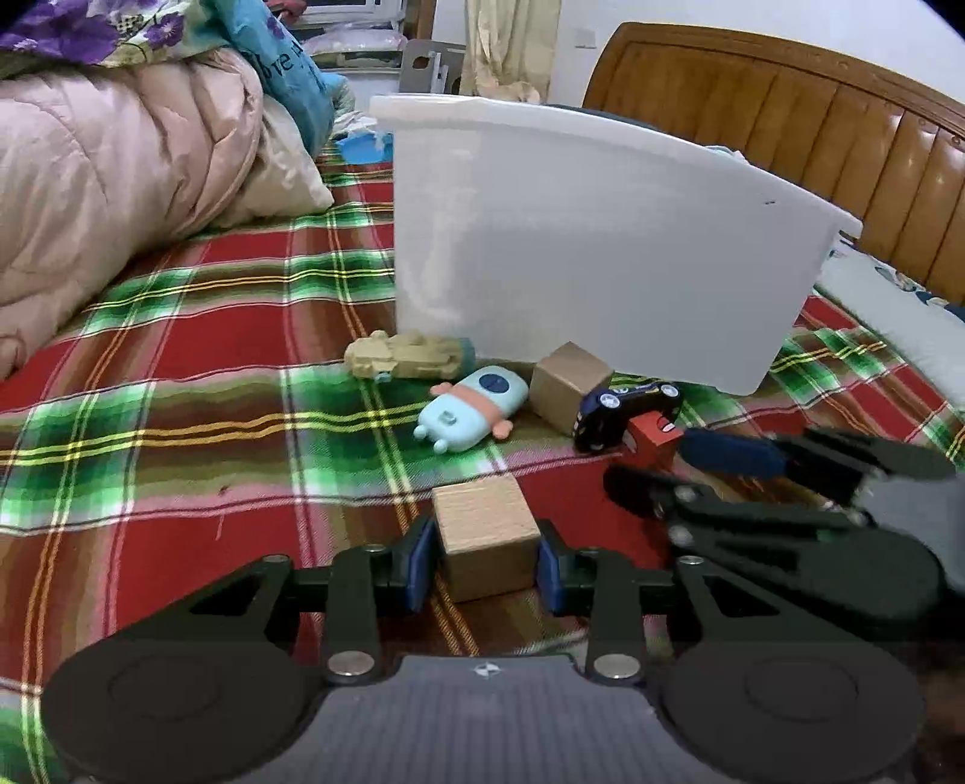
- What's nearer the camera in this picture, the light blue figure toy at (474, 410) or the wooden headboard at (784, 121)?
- the light blue figure toy
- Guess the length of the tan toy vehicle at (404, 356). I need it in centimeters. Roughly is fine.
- 7 centimeters
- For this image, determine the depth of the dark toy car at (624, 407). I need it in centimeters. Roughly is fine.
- 19 centimeters
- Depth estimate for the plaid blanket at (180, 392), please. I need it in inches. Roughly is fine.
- 8 inches
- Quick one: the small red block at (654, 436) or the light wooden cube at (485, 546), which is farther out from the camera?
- the small red block
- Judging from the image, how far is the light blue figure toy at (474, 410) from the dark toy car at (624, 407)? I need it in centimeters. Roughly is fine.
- 7 centimeters
